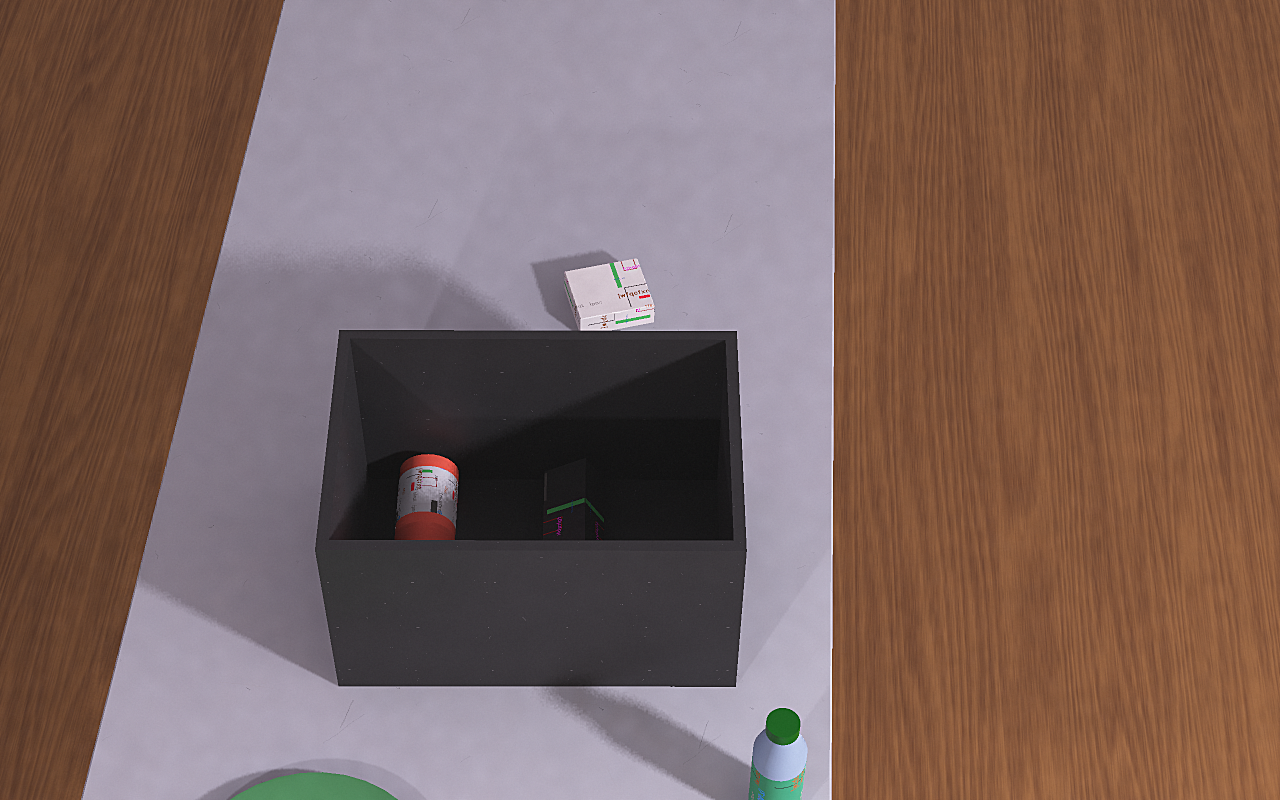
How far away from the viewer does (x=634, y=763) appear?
2.057 m

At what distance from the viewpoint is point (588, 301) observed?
239.4cm

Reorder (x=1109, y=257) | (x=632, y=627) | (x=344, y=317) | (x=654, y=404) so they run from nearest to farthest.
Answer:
(x=632, y=627) < (x=654, y=404) < (x=344, y=317) < (x=1109, y=257)

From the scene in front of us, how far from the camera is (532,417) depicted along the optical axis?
7.189 feet

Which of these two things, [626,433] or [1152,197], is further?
[1152,197]

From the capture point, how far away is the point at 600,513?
220.4 centimetres

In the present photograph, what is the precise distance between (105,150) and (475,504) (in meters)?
1.736

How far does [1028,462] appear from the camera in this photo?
10.873 feet

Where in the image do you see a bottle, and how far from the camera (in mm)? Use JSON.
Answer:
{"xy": [778, 758], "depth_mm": 1929}

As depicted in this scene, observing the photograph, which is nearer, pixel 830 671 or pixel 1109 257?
pixel 830 671

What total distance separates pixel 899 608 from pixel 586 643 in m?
1.167

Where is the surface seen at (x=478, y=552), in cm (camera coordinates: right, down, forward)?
(-14.2, 13.4, 194.3)

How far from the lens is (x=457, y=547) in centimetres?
194.3

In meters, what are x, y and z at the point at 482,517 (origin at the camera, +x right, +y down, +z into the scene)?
(-0.160, 0.119, 2.236)

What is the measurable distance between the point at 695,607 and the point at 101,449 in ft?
5.129

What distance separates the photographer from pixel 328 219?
251.0 cm

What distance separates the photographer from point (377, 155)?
2578 mm

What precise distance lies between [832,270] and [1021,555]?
0.891 m
